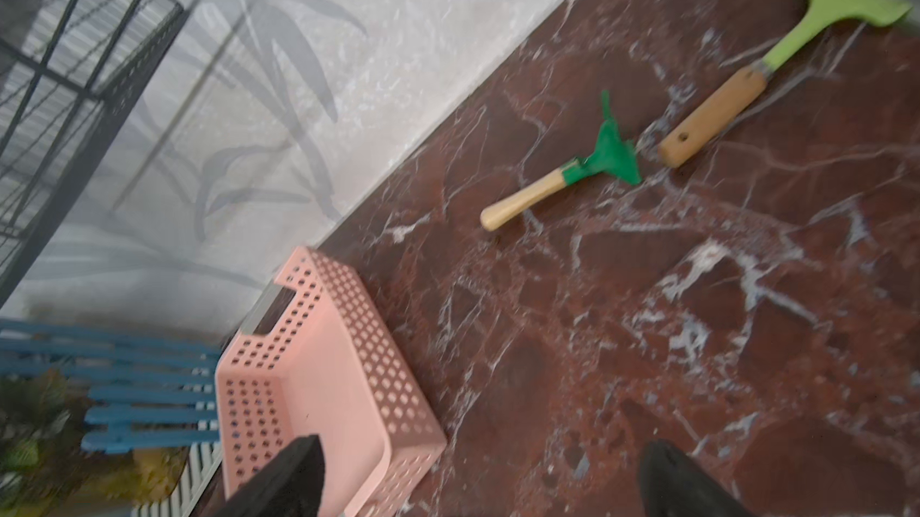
Along where the gripper points, the separation between its tips and the scraper at (710, 112) is 0.225 m.
Aligning the claw with the scraper at (710, 112) in the gripper's frame takes 0.165 m to the right and 0.048 m up.
